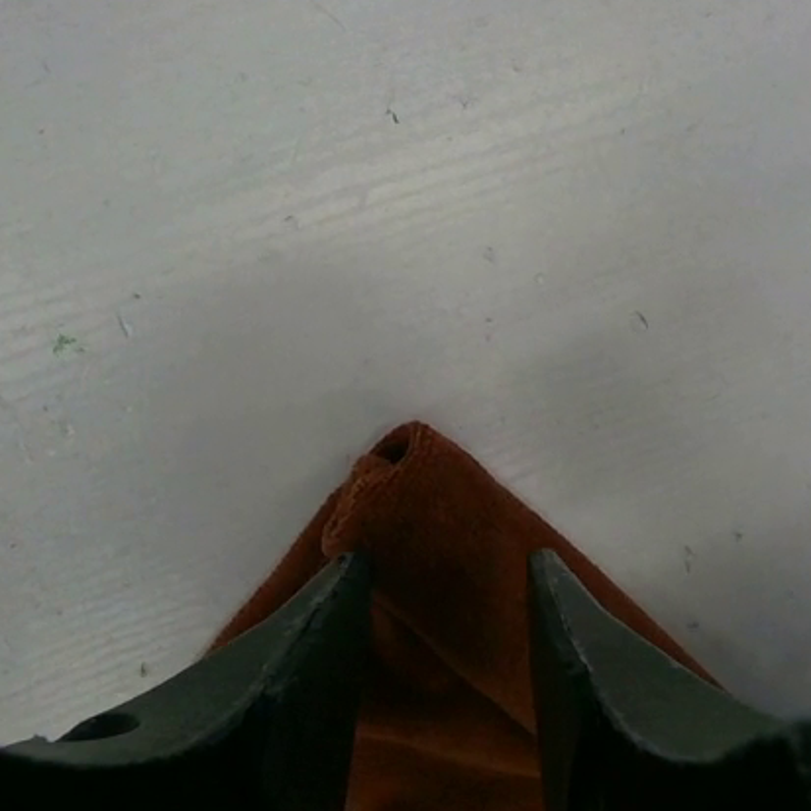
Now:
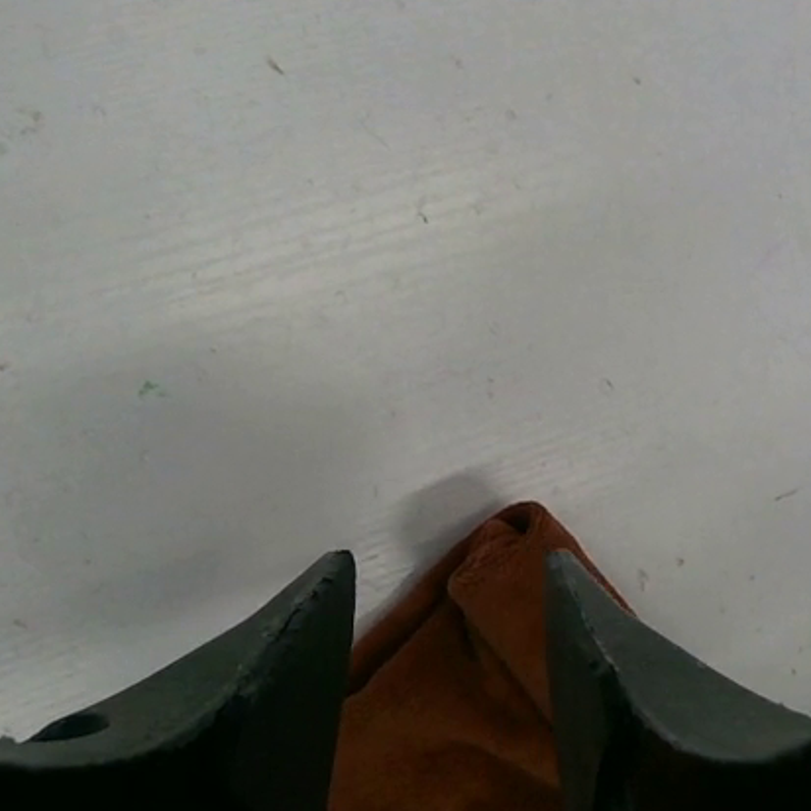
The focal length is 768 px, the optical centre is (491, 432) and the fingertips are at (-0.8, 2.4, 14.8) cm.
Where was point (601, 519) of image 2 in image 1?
[635, 486]
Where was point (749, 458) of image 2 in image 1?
out of view
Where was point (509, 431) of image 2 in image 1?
[514, 382]
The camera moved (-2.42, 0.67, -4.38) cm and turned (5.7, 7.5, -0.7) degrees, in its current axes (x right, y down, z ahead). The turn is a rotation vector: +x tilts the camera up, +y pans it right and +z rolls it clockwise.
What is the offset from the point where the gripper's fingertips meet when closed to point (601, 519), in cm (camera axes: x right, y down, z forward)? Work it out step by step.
Same point in image 1: (635, 486)
Lens distortion: small
Without the rotation = (635, 486) rotated by (-5.7, -7.5, 0.7) degrees = (533, 563)
Parallax in x = 533 - 601 = -68 px
Pixels from centre = 533 - 491 = 42 px
Depth = (focal length × move right - pixels from centre × move ahead) / parallax = (768 × (-2.42) - 42 × (-4.38)) / (-68) = (-1858.56 - (-183.96)) / (-68) = -1674.6 / (-68) = 24.6 cm
Right of the camera = (x - centre x) × depth / focal length = (601 - 491) × 24.6 / 768 = 3.5 cm
Down from the camera = (y - centre y) × depth / focal length = (519 - 432) × 24.6 / 768 = 2.8 cm
Offset = (right, down, depth) - fingertips = (3.5, 2.8, 24.6) - (-0.8, 2.4, 14.8) = (4.3, 0.4, 9.8) cm
Would closing now pinch that exact spot? no
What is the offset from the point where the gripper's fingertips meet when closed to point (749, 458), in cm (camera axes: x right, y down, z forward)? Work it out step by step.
Same point in image 1: out of view, so can't triangulate
Estimated depth ≈ 26.2 cm
Right of the camera = (x - centre x) × depth / focal length = (749 - 491) × 26.2 / 768 = 8.8 cm
Down from the camera = (y - centre y) × depth / focal length = (458 - 432) × 26.2 / 768 = 0.9 cm
Offset = (right, down, depth) - fingertips = (8.8, 0.9, 26.2) - (-0.8, 2.4, 14.8) = (9.6, -1.5, 11.4) cm
Would closing now pinch that exact spot? no
